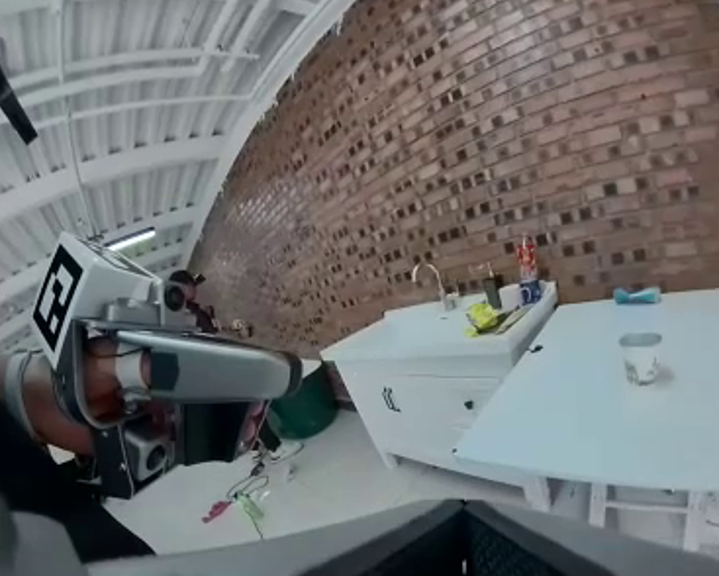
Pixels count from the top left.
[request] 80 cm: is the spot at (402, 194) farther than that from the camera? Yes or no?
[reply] Yes
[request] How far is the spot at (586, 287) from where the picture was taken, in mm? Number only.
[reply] 900
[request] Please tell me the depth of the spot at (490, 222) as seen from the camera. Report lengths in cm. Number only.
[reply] 116.0
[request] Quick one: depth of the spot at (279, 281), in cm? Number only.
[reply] 277.2
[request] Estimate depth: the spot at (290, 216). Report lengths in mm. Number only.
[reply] 2318
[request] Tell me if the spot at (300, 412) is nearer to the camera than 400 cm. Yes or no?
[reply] Yes
